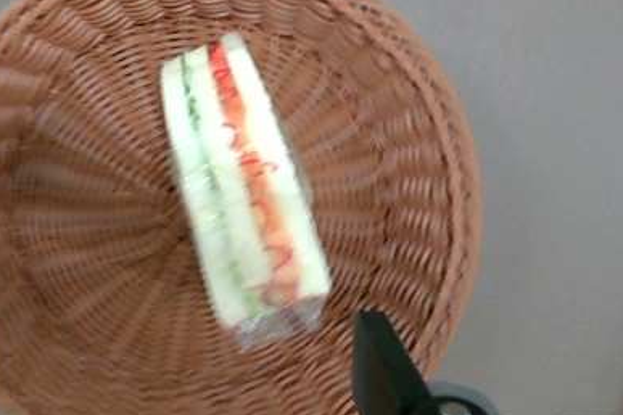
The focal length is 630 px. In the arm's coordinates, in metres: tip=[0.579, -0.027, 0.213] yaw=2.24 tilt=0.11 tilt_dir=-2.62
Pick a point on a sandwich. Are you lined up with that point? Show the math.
Sandwich: pixel (242, 193)
Going straight down, the gripper lands at: (186, 228)
Offset right in the image ≈ 0.024 m
Offset up in the image ≈ 0.016 m
Image right, in the arm's axes = (cos(yaw), sin(yaw)) = (cos(2.24), sin(2.24)) = (-0.620, 0.784)
Image up, in the arm's axes = (-sin(yaw), cos(yaw)) = (-0.784, -0.620)
Move = offset right × image right + offset up × image up = 0.024 × (-0.620, 0.784) + 0.016 × (-0.784, -0.620) = (-0.027, 0.009) m
Target = tip + move = (0.579, -0.027) + (-0.027, 0.009) = (0.552, -0.018) m
Length of the move = √((-0.027)² + 0.009²) = 0.028 m
Lined up (within 0.02 m)? 0.028 ≥ 0.02, so no
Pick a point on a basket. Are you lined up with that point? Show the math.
Basket: pixel (23, 209)
Going straight down, the gripper lands at: (186, 228)
Offset right in the image ≈ -0.098 m
Offset up in the image ≈ -0.009 m (measured parallel to the ground, though from here the point appears above the landing spot)
Image right, in the arm's axes = (cos(yaw), sin(yaw)) = (cos(2.24), sin(2.24)) = (-0.620, 0.784)
Image up, in the arm's axes = (-sin(yaw), cos(yaw)) = (-0.784, -0.620)
Move = offset right × image right + offset up × image up = -0.098 × (-0.620, 0.784) + (-0.009) × (-0.784, -0.620) = (0.068, -0.071) m
Target = tip + move = (0.579, -0.027) + (0.068, -0.071) = (0.647, -0.098) m
Length of the move = √(0.068² + (-0.071)²) = 0.098 m
Lined up (within 0.02 m)? 0.098 ≥ 0.02, so no
